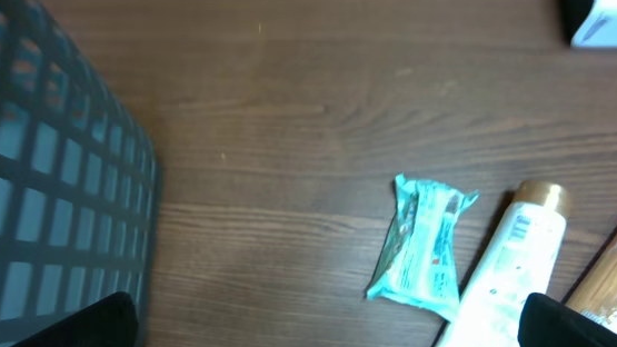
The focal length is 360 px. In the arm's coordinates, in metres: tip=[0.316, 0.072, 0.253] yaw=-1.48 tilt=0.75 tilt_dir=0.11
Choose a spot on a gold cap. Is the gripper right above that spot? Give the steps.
Gold cap: pixel (537, 191)
Spot straight below the gripper: (325, 299)
Gap right in the picture ≈ 0.191 m
Gap up in the picture ≈ 0.094 m
Picture right, in the arm's axes = (cos(yaw), sin(yaw)) = (cos(-1.48), sin(-1.48)) = (0.091, -0.996)
Picture up, in the arm's axes = (-sin(yaw), cos(yaw)) = (0.996, 0.091)
Move = gap right × picture right + gap up × picture up = 0.191 × (0.091, -0.996) + 0.094 × (0.996, 0.091) = (0.111, -0.182) m
Goal = tip + move = (0.316, 0.072) + (0.111, -0.182) = (0.427, -0.110) m
Distance to move = √(0.111² + (-0.182)²) = 0.213 m
Lined up (within 0.02 m)? 0.213 ≥ 0.02, so no
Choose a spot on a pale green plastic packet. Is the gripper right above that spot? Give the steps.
Pale green plastic packet: pixel (414, 280)
Spot straight below the gripper: (325, 299)
Gap right in the picture ≈ 0.079 m
Gap up in the picture ≈ 0.017 m
Picture right, in the arm's axes = (cos(yaw), sin(yaw)) = (cos(-1.48), sin(-1.48)) = (0.091, -0.996)
Picture up, in the arm's axes = (-sin(yaw), cos(yaw)) = (0.996, 0.091)
Move = gap right × picture right + gap up × picture up = 0.079 × (0.091, -0.996) + 0.017 × (0.996, 0.091) = (0.024, -0.077) m
Goal = tip + move = (0.316, 0.072) + (0.024, -0.077) = (0.340, -0.005) m
Distance to move = √(0.024² + (-0.077)²) = 0.081 m
Lined up (within 0.02 m)? 0.081 ≥ 0.02, so no
